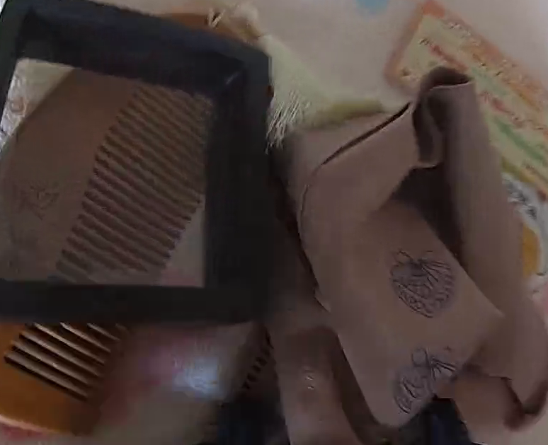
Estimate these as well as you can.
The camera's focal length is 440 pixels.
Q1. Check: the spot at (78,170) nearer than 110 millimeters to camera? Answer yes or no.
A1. Yes

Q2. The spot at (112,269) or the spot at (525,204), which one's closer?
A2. The spot at (112,269)

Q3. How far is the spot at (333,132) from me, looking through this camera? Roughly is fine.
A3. 93 millimeters

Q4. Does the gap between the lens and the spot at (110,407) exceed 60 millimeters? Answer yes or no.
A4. Yes

